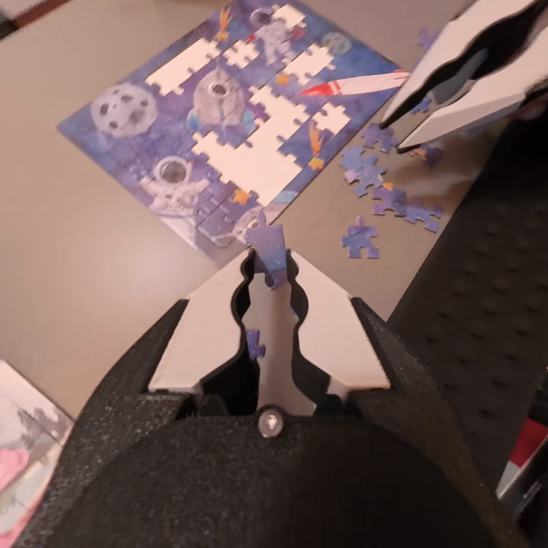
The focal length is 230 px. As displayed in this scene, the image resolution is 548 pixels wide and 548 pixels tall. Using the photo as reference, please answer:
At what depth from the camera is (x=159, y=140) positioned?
219 mm

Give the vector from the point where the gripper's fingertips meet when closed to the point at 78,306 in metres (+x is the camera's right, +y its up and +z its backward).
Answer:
(-0.154, -0.040, -0.028)

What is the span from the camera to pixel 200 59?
9.63 inches

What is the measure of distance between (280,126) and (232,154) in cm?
5.9

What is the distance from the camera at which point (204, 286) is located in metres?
0.101

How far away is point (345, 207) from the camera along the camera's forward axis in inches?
8.44

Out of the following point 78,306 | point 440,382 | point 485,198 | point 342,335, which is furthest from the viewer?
point 485,198

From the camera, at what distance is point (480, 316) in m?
0.171

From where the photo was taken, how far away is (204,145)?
22.1cm

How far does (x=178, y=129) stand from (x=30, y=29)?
7.91 inches

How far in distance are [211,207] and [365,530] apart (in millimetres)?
209

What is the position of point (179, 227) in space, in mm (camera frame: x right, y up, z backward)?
(-82, 41, -200)

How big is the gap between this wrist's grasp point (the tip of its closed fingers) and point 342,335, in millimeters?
86

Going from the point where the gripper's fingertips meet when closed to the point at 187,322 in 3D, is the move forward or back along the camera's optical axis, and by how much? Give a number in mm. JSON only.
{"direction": "back", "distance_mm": 70}

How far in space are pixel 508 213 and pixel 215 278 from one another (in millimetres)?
250

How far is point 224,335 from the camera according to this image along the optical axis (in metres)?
0.078

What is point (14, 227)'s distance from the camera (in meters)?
0.192

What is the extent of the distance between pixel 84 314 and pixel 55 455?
94mm

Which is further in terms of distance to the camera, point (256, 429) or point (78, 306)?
point (78, 306)

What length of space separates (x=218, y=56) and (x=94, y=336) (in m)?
0.300

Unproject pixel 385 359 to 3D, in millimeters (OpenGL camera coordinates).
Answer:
(34, -26, -70)

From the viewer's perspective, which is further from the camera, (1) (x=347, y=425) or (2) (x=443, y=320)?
(2) (x=443, y=320)

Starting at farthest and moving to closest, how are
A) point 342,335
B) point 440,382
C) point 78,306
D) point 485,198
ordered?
point 485,198 → point 78,306 → point 440,382 → point 342,335

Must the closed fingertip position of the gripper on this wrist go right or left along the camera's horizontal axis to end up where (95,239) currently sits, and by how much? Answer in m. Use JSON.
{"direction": "left", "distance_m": 0.150}

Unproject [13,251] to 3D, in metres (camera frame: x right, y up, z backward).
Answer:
(-0.212, 0.018, -0.187)

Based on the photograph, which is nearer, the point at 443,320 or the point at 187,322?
the point at 187,322

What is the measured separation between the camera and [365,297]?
19.4 cm
